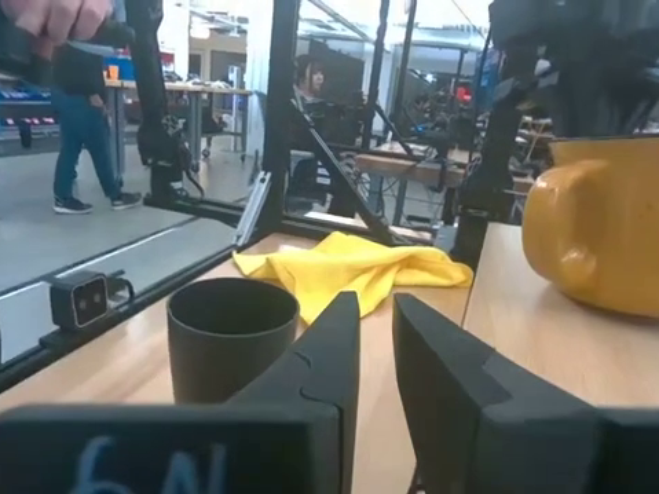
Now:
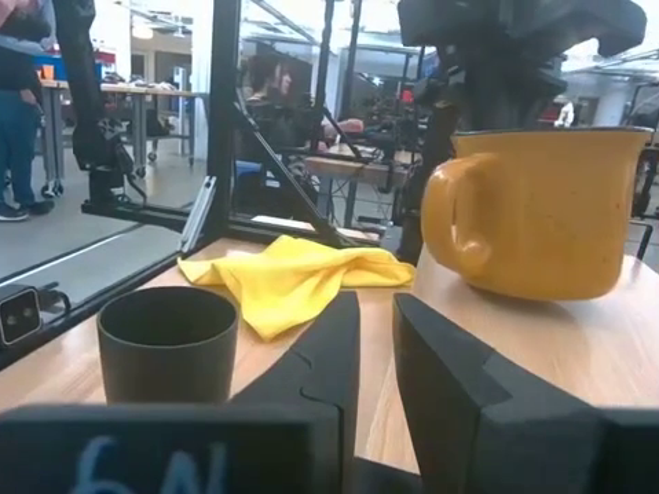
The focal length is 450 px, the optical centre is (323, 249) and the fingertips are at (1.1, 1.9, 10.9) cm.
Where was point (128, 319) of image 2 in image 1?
[197, 307]
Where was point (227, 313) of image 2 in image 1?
[290, 305]
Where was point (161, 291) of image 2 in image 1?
[221, 282]
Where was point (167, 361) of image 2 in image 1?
[230, 349]
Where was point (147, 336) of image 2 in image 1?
[214, 324]
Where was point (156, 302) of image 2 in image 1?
[222, 291]
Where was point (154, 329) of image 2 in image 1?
[221, 318]
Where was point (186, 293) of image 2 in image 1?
[247, 285]
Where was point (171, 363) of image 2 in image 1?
[234, 352]
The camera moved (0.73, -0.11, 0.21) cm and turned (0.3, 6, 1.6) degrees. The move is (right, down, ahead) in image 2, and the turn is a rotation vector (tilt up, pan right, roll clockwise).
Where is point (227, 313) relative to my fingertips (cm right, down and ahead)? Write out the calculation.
Same point in image 1: (290, 305)
Lens distortion: small, but the parallax is too slight for a reliable depth
Depth by eye ≈ 26.9 cm
Right of the camera = (x - centre x) · depth / focal length = (227 - 323) · 26.9 / 450 = -5.7 cm
Down from the camera = (y - centre y) · depth / focal length = (313 - 249) · 26.9 / 450 = 3.8 cm
From the fingertips = (right, down, depth) - fingertips = (-5.7, 3.8, 26.9) - (1.1, 1.9, 10.9) = (-6.8, 1.9, 16.0) cm
Between the fingers? no
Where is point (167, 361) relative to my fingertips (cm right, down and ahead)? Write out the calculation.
Same point in image 1: (230, 349)
Lens distortion: small, but the parallax is too slight for a reliable depth
Depth by eye ≈ 22.0 cm
Right of the camera = (x - centre x) · depth / focal length = (167 - 323) · 22.0 / 450 = -7.6 cm
Down from the camera = (y - centre y) · depth / focal length = (361 - 249) · 22.0 / 450 = 5.5 cm
From the fingertips = (right, down, depth) - fingertips = (-7.6, 5.5, 22.0) - (1.1, 1.9, 10.9) = (-8.7, 3.6, 11.1) cm
Between the fingers? no
